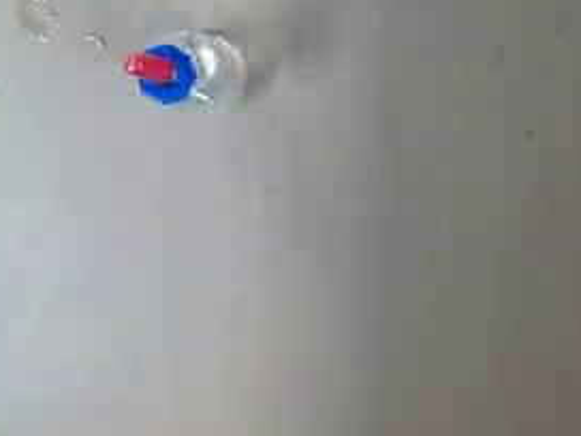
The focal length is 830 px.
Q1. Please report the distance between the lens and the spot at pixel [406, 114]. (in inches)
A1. 23.6in

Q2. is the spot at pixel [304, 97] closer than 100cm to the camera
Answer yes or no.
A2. Yes

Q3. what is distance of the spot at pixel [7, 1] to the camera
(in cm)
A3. 64.1cm

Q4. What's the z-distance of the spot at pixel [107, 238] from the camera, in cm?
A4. 66.0cm

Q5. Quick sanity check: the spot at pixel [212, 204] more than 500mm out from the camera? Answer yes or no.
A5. Yes

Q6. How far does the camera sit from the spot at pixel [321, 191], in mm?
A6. 622mm

